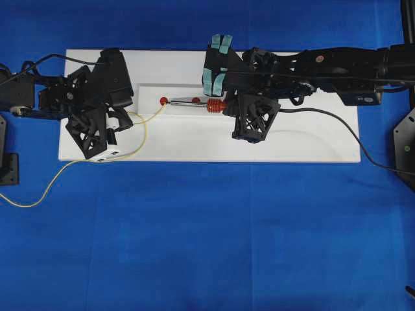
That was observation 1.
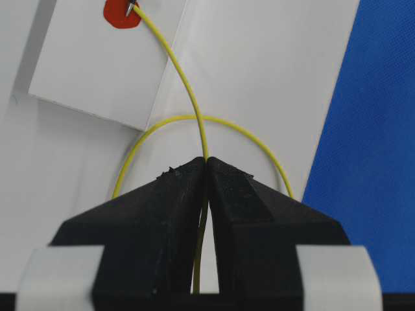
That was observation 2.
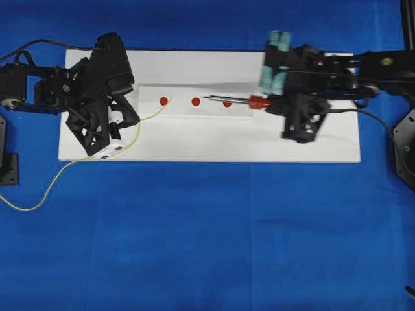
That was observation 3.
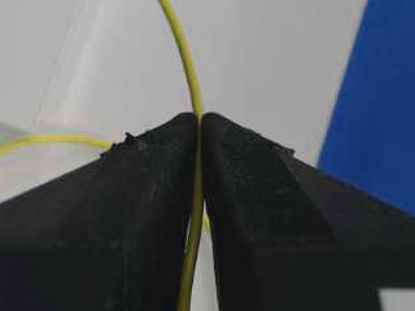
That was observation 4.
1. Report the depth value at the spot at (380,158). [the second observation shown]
Maybe 23.2 cm.
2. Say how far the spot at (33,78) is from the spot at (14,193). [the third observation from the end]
I get 5.7 cm.
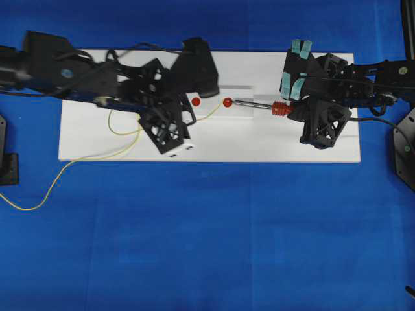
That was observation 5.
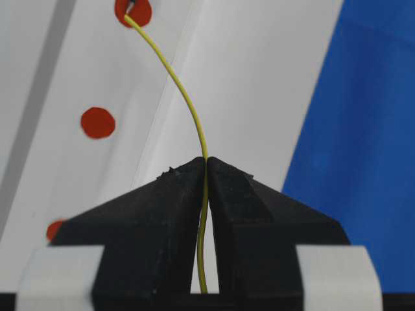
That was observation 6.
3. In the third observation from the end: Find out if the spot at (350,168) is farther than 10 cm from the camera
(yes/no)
yes
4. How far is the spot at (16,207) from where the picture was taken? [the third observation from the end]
It's 9.1 cm away.
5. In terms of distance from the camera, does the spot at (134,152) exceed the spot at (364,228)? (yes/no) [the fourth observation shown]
yes
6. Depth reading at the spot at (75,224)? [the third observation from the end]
Its depth is about 8.4 cm.
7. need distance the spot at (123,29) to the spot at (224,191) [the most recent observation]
Looks like 13.1 cm.
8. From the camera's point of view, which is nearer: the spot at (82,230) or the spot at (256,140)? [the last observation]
Should be the spot at (82,230).
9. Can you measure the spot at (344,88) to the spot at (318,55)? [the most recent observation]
Just about 2.8 cm.
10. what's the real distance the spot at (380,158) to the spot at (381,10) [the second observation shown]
Somewhere around 8.3 cm.
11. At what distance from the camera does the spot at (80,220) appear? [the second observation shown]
It's roughly 7.8 cm from the lens.
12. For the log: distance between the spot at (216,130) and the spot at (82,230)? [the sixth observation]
My estimate is 16.7 cm.
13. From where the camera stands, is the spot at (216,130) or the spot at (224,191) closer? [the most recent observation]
It's the spot at (224,191).
